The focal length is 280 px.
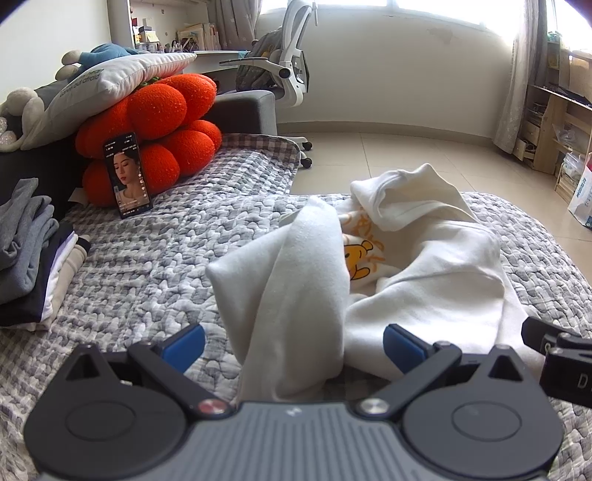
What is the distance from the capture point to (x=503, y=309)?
0.593 ft

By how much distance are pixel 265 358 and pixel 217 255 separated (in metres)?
0.19

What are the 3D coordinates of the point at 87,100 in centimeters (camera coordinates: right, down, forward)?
(-39.1, -30.6, 34.9)

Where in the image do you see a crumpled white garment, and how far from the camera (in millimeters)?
(426, 274), 189 millimeters

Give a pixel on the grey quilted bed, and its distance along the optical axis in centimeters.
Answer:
[155, 259], 35.2 centimeters

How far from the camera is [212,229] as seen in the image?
14.29 inches

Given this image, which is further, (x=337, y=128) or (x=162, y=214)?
(x=337, y=128)

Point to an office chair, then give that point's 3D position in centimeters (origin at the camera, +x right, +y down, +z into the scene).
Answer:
(285, 74), at (-3.6, -87.7, 108.8)

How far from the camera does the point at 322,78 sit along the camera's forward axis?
1.78 metres

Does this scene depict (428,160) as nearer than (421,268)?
No

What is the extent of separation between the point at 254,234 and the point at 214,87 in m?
0.44

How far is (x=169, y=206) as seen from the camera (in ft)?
1.54

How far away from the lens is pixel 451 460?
38mm

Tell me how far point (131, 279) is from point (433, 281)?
35.2 cm

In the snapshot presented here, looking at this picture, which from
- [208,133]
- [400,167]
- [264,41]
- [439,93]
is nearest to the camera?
[208,133]

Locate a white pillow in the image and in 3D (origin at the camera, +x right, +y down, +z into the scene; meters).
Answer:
(111, 81), at (-0.336, -0.331, 0.347)

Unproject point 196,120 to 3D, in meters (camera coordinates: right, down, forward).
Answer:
(-0.243, -0.352, 0.600)

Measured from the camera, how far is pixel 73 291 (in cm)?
32.7

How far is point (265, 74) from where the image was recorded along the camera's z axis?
1147mm

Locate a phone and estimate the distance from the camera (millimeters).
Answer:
(128,174), 444 millimeters

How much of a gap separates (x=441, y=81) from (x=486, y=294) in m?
2.24

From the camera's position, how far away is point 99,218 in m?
0.48
